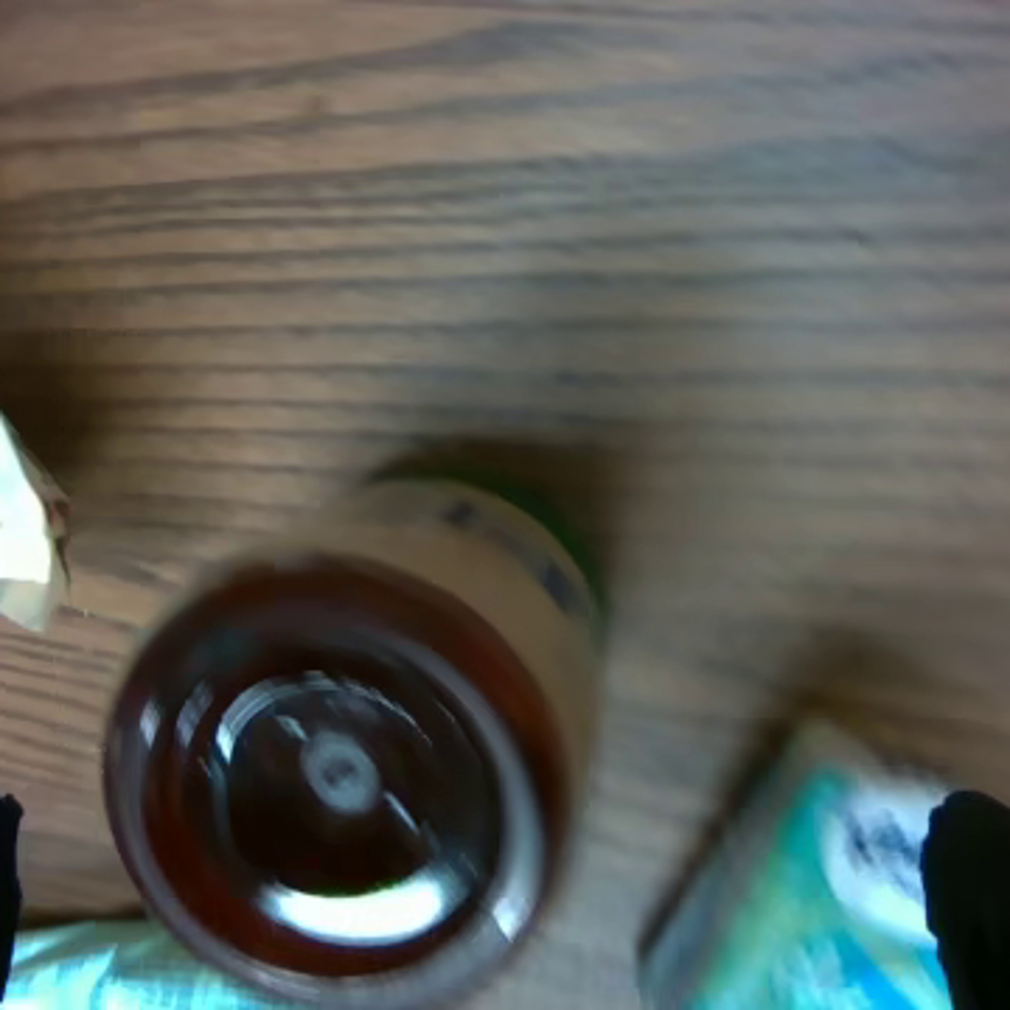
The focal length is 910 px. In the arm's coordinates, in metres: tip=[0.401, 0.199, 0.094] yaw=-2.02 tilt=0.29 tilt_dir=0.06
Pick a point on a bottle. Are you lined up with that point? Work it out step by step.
Bottle: at (352, 725)
Spot straight below the gripper: (507, 772)
Gap right in the image ≈ -0.019 m
Gap up in the image ≈ 0.005 m
Image right, in the arm's axes = (cos(yaw), sin(yaw)) = (cos(-2.02), sin(-2.02)) = (-0.434, -0.901)
Image up, in the arm's axes = (-sin(yaw), cos(yaw)) = (0.901, -0.434)
Move = gap right * image right + gap up * image up = -0.019 * (-0.434, -0.901) + 0.005 * (0.901, -0.434) = (0.013, 0.015) m
Goal = tip + move = (0.401, 0.199) + (0.013, 0.015) = (0.414, 0.214) m
Distance to move = sqrt(0.013^2 + 0.015^2) = 0.01985 m
Lined up (within 0.02 m)? 0.01985 < 0.02, so yes
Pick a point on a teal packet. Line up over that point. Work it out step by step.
Teal packet: at (795, 930)
Spot straight below the gripper: (507, 772)
Gap right in the image ≈ 0.046 m
Gap up in the image ≈ -0.056 m
Image right, in the arm's axes = (cos(yaw), sin(yaw)) = (cos(-2.02), sin(-2.02)) = (-0.434, -0.901)
Image up, in the arm's axes = (-sin(yaw), cos(yaw)) = (0.901, -0.434)
Move = gap right * image right + gap up * image up = 0.046 * (-0.434, -0.901) + (-0.056) * (0.901, -0.434) = (-0.070, -0.017) m
Goal = tip + move = (0.401, 0.199) + (-0.070, -0.017) = (0.331, 0.182) m
Distance to move = sqrt((-0.070)^2 + (-0.017)^2) = 0.072 m
Lined up to begin with (within 0.02 m)? 0.072 >= 0.02, so no
